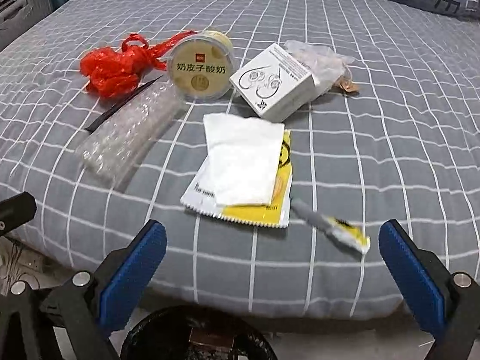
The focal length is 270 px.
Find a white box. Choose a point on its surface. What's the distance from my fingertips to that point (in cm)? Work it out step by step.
Where the fingertips would meet: pixel (276, 224), depth ≈ 12.9 cm
White box: pixel (274, 83), depth ≈ 27.6 cm
Forward = object depth − fingertip depth = 27.6 − 12.9 = 14.7 cm
Right of the fingertips ≈ -0.2 cm
Down from the fingertips ≈ -10.9 cm
Straight-line distance = √(forward² + right² + down²) = √(14.7² + (-0.2)² + (-10.9)²) = 18.3 cm
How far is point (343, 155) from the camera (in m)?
0.27
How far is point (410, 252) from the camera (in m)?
0.08
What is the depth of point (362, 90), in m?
0.36
